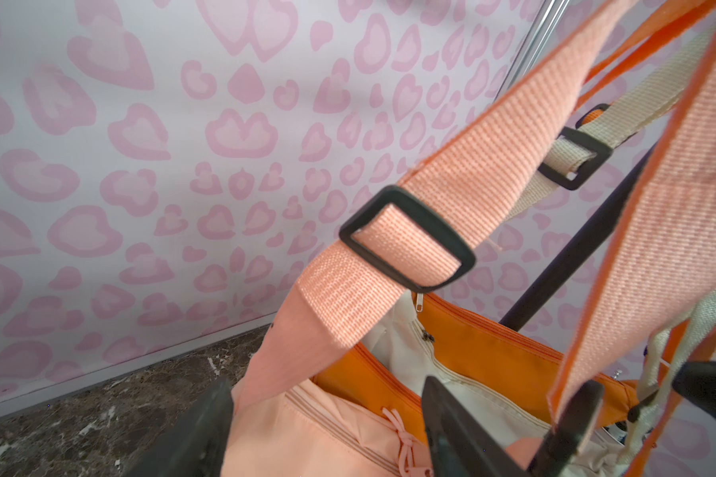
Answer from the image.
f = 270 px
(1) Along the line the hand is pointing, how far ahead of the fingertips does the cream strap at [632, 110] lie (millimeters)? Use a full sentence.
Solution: The gripper's remaining advance to be level with the cream strap at [632, 110] is 101 millimeters.
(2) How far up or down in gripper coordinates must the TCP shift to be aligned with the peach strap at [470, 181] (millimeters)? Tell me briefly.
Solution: Go 65 millimeters up.
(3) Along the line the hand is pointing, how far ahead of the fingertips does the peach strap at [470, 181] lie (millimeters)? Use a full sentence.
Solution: The gripper's remaining advance to be level with the peach strap at [470, 181] is 21 millimeters.
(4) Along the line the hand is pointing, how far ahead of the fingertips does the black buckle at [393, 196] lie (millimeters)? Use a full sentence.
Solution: The gripper's remaining advance to be level with the black buckle at [393, 196] is 22 millimeters.
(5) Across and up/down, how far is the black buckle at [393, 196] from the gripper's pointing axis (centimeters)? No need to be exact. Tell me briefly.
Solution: Shift 2 centimeters to the right and 6 centimeters up.
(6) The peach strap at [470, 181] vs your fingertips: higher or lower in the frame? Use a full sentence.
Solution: The peach strap at [470, 181] is higher in the frame.
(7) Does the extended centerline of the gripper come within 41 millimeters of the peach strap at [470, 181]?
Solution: no
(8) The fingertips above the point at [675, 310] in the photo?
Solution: No.
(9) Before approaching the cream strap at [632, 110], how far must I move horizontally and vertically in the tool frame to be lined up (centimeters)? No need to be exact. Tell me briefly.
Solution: Shift 17 centimeters to the right and 8 centimeters up.
